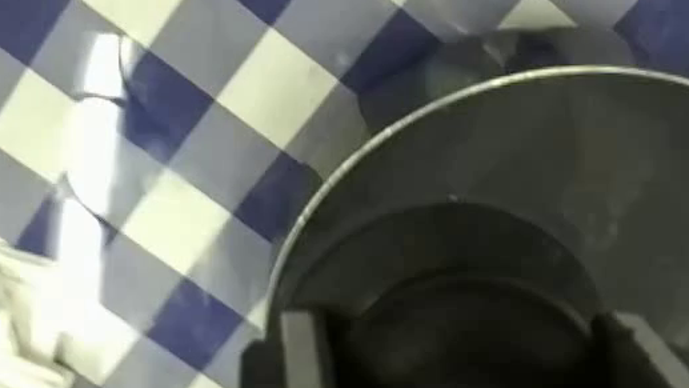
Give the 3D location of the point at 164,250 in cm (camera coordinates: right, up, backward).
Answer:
(-9.4, -2.9, -50.4)

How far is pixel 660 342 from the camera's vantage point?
0.157 meters

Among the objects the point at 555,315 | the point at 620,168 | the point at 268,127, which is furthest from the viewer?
the point at 268,127

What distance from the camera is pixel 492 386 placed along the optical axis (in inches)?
6.11

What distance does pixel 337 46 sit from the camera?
466 millimetres

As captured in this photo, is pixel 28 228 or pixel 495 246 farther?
pixel 28 228

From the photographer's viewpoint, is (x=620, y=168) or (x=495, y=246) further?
(x=620, y=168)

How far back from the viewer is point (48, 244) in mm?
503

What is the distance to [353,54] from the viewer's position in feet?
1.532

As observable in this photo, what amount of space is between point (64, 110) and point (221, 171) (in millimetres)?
83

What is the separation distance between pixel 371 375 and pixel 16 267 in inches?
15.28

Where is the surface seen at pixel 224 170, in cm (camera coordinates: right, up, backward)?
(-6.0, 1.2, -48.8)

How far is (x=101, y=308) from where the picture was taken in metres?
0.516

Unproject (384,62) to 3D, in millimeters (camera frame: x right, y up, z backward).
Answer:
(18, 61, -468)

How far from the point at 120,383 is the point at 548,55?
0.287 meters

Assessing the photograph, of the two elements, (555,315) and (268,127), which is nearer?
(555,315)

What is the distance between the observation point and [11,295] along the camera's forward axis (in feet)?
1.640

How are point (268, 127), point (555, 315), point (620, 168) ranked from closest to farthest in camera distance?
point (555, 315), point (620, 168), point (268, 127)

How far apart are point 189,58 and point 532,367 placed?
342 mm

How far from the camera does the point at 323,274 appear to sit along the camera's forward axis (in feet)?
0.565

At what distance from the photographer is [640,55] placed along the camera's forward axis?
1.521 ft

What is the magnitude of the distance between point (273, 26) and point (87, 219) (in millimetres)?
139

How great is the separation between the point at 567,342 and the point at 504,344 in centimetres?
1.0
